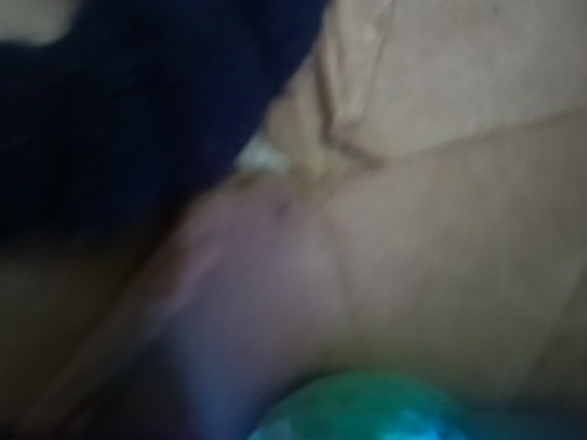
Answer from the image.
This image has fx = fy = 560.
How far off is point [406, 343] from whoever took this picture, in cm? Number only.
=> 6.9
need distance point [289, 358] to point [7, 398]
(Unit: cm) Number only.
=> 3.3
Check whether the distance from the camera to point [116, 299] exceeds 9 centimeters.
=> no
